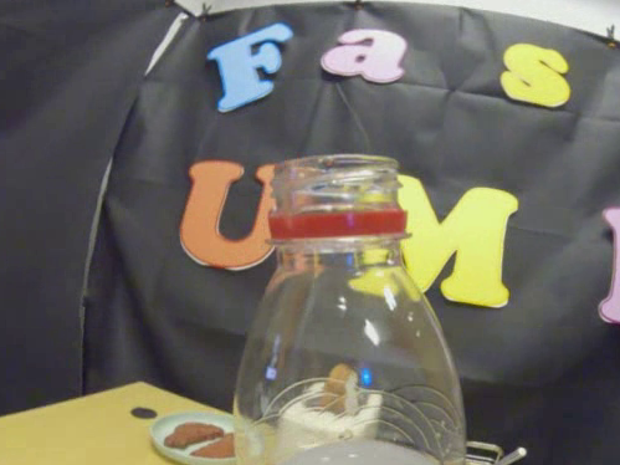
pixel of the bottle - (351, 410)
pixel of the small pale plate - (185, 458)
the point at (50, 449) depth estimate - 48 cm.
